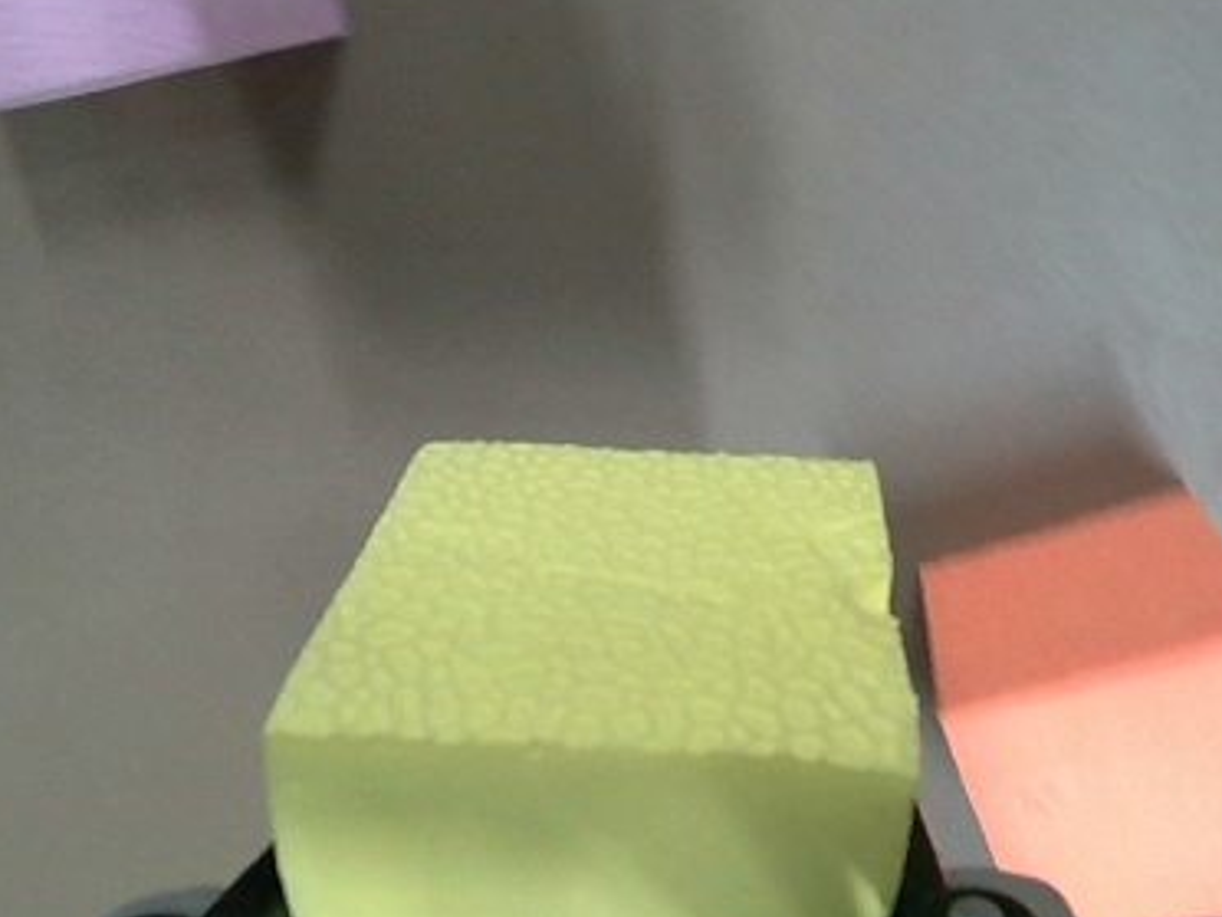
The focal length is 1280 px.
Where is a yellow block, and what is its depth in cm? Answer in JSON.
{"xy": [589, 734], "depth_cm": 11.1}
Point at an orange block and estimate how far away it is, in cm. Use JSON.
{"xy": [1125, 705], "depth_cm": 21.4}
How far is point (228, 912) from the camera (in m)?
0.117
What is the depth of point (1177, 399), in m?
0.257
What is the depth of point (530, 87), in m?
0.252
